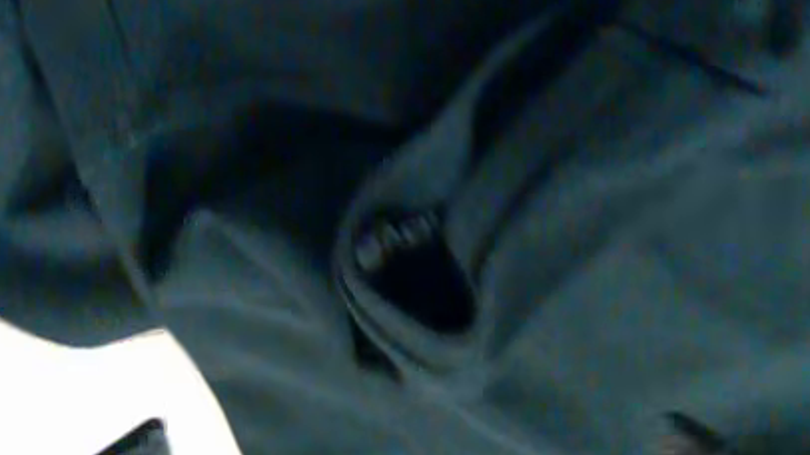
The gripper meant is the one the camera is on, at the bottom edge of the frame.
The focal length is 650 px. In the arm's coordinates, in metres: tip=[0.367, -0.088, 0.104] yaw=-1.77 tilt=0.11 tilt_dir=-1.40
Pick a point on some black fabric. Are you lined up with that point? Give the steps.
Black fabric: at (160, 70)
Going straight down, the gripper lands at: (384, 228)
Error right in the picture ~ -0.053 m
Error up in the picture ~ 0.039 m
Picture right, in the arm's axes = (cos(yaw), sin(yaw)) = (cos(-1.77), sin(-1.77)) = (-0.198, -0.980)
Picture up, in the arm's axes = (-sin(yaw), cos(yaw)) = (0.980, -0.198)
Move = error right * picture right + error up * picture up = -0.053 * (-0.198, -0.980) + 0.039 * (0.980, -0.198) = (0.049, 0.044) m
Goal = tip + move = (0.367, -0.088) + (0.049, 0.044) = (0.416, -0.044) m
Length of the move = sqrt(0.049**2 + 0.044**2) = 0.066 m
Lined up (within 0.02 m)? 0.066 >= 0.02, so no
